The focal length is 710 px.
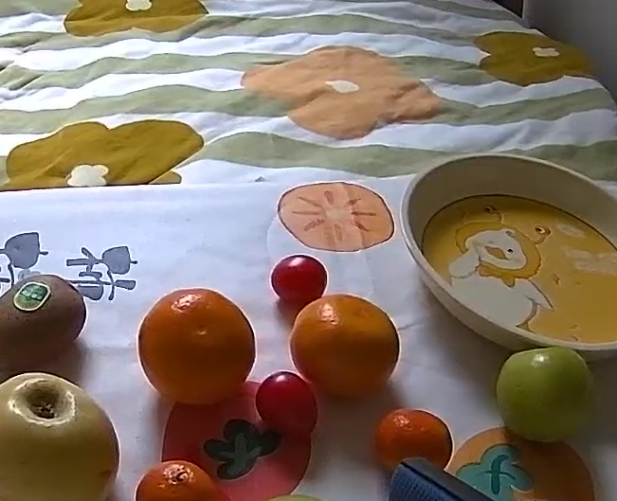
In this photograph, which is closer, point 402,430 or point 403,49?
point 402,430

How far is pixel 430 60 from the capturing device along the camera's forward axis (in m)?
1.163

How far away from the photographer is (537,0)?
1.572m

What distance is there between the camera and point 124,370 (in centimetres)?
38.5

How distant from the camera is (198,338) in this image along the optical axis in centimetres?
34.7

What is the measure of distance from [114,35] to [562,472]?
41.85 inches

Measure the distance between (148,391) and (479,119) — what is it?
2.596ft

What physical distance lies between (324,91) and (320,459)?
0.768 meters

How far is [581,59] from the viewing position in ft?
3.955

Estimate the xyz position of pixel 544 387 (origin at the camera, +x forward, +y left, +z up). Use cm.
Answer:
(35.3, -12.6, -6.9)

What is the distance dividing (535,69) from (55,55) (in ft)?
2.685

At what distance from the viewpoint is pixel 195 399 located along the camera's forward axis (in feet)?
1.158

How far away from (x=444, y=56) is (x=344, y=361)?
938mm

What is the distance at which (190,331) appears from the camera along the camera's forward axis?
0.348 meters

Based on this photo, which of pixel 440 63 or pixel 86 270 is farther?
pixel 440 63

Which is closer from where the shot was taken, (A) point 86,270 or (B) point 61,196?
(A) point 86,270

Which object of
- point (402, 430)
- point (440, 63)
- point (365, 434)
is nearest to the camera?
point (402, 430)

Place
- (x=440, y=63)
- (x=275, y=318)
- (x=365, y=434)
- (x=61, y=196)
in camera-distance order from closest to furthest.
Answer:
(x=365, y=434), (x=275, y=318), (x=61, y=196), (x=440, y=63)

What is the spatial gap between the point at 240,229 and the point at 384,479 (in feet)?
0.700

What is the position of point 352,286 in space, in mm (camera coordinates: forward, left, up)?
(455, -28, -23)

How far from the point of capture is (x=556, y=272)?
1.567 ft

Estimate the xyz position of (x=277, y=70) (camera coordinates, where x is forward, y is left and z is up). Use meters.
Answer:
(1.080, 0.042, 0.280)

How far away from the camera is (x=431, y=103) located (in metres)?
1.050
